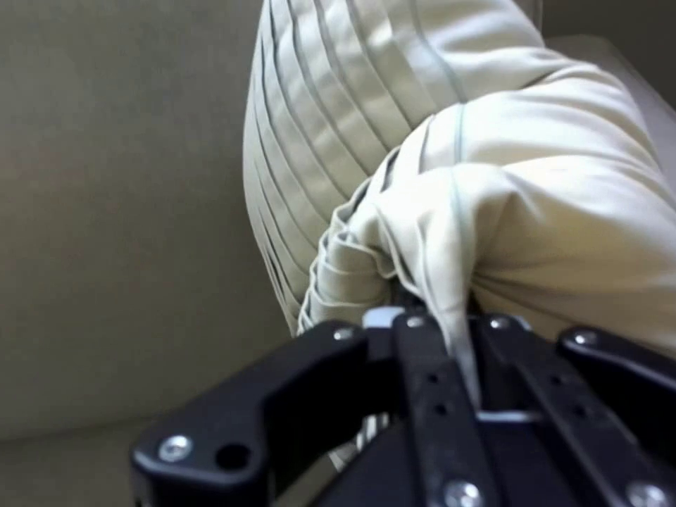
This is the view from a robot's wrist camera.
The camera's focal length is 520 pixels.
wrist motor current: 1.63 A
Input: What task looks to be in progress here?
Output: The gripper seems to be picking up or moving a pillow.
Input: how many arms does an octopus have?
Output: Eight
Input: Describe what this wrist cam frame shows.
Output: A black gripper is pinching a cream pillow with pleated lines, against a grey-beige upholstered surface that looks like a sofa.
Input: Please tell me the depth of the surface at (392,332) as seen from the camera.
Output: 12.7 cm from the camera.
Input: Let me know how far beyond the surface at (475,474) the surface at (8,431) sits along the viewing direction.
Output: The surface at (8,431) is farther by 35.8 cm.
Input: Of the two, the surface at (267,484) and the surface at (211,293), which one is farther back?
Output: The surface at (211,293) is further.
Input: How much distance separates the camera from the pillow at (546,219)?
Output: Roughly 14.3 cm from the viewpoint.
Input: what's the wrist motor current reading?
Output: 1.63 A
